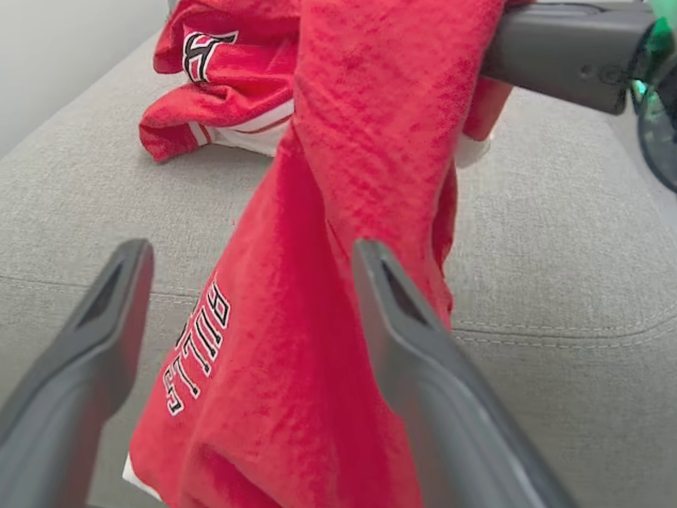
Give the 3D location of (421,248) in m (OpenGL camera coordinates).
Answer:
(0.023, 0.002, -0.149)

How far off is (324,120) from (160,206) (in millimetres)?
209

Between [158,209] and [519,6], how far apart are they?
0.821 ft

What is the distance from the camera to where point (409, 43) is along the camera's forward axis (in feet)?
0.488

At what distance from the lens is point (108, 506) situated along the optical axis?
1.336 feet

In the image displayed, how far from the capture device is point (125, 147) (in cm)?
38.5

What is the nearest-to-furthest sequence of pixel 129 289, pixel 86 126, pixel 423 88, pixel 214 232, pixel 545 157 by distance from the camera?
pixel 129 289 < pixel 423 88 < pixel 214 232 < pixel 545 157 < pixel 86 126

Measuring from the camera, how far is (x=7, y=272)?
31.6 centimetres

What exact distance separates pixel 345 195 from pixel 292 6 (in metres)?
0.205

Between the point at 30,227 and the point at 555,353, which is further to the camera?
the point at 30,227

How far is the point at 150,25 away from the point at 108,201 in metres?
1.030

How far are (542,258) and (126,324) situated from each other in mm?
265

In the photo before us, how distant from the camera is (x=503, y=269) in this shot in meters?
0.299

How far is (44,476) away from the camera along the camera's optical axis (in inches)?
2.41

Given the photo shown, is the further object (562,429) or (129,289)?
(562,429)

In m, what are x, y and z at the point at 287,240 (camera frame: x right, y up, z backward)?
(-0.016, 0.004, -0.162)

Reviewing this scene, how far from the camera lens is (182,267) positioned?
305mm

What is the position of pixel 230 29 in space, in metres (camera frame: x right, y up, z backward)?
(-0.072, 0.152, -0.337)

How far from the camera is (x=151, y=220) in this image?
325 mm

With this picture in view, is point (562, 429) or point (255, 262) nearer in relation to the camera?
point (255, 262)

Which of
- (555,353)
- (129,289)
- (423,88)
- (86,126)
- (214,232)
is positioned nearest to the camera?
(129,289)

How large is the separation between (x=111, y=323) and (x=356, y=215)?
0.279ft

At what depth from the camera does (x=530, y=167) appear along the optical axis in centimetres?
35.8
